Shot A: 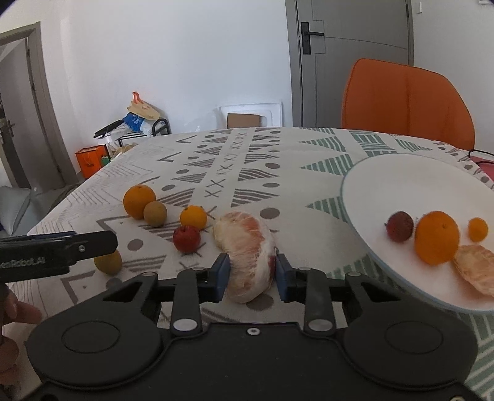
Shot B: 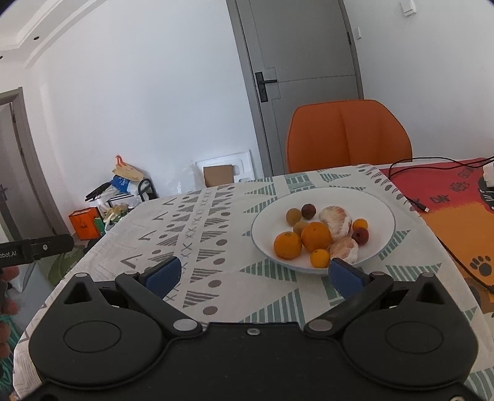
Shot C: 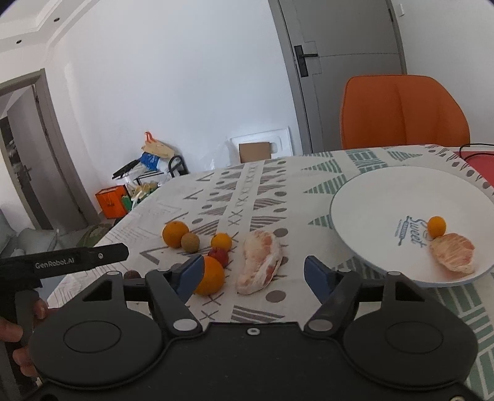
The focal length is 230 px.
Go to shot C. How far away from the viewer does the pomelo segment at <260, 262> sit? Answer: Maybe 0.225 metres.
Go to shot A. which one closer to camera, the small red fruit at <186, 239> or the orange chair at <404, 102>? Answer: Pretty sure it's the small red fruit.
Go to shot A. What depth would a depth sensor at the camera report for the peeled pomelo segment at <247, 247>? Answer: I'd say 0.140 metres.
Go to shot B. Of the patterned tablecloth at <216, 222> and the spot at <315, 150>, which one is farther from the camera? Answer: The spot at <315, 150> lies farther out.
